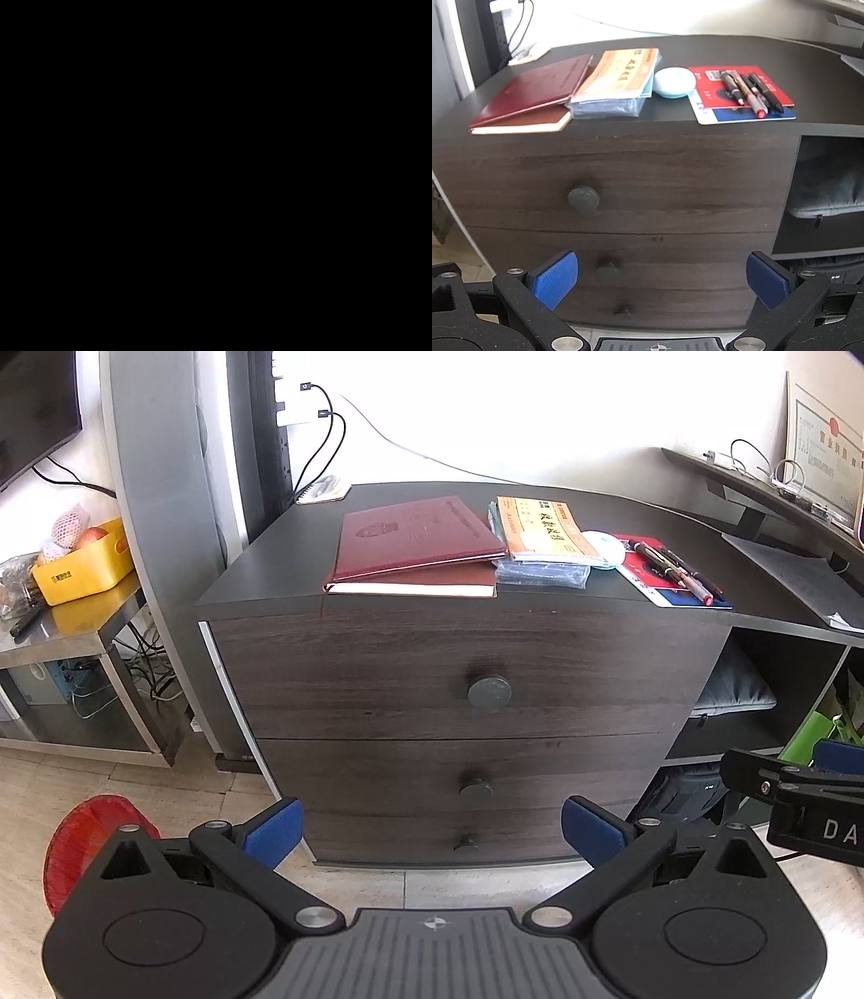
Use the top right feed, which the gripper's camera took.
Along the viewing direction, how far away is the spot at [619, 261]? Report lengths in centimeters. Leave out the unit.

50.7

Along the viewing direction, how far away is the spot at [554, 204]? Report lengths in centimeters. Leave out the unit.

43.7

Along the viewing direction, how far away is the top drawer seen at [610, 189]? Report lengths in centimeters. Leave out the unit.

40.9

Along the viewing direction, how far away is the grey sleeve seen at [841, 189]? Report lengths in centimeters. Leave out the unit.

50.9

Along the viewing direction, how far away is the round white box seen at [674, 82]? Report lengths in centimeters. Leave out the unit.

37.6

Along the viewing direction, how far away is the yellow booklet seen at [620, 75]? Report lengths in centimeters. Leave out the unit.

37.0

